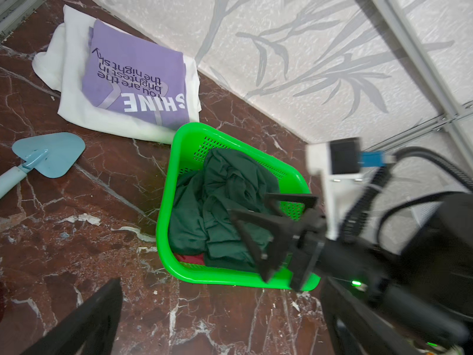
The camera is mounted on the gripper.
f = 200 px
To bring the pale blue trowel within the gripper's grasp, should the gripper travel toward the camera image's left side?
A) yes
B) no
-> A
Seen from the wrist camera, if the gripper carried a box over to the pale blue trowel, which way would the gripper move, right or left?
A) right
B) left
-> B
